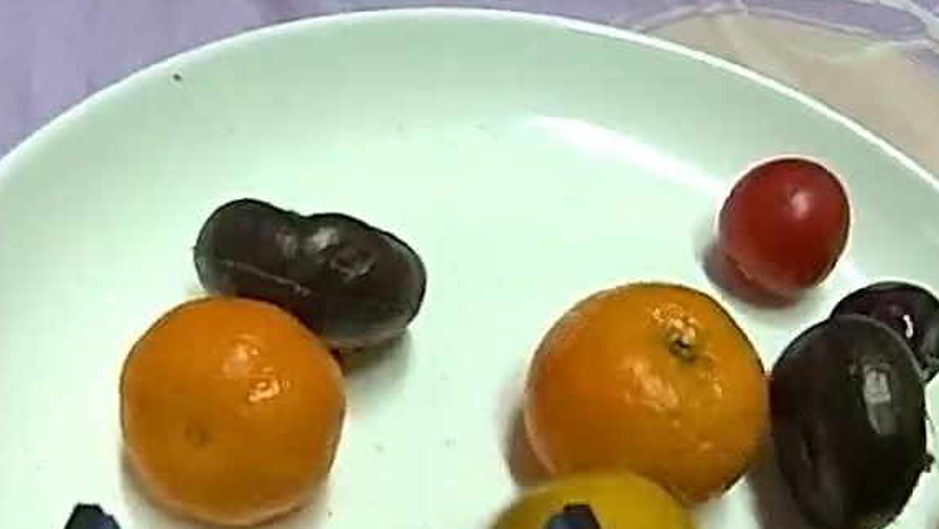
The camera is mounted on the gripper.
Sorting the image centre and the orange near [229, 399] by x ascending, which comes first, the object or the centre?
the object
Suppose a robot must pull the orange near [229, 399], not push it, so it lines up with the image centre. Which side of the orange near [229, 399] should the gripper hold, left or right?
right
